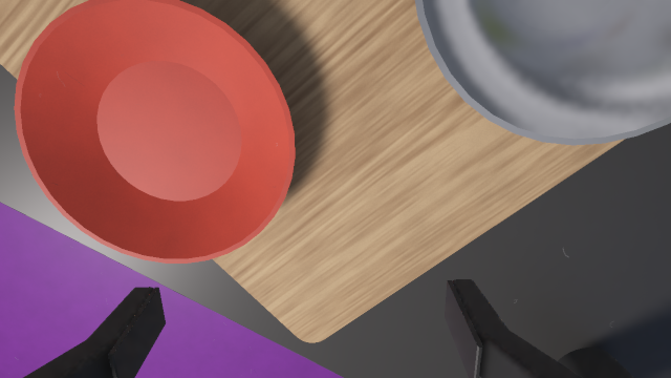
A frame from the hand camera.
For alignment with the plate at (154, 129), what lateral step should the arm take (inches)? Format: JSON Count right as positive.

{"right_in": -3.6}

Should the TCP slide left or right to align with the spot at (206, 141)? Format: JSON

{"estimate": "left"}

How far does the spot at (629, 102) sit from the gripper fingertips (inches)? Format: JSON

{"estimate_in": 7.2}

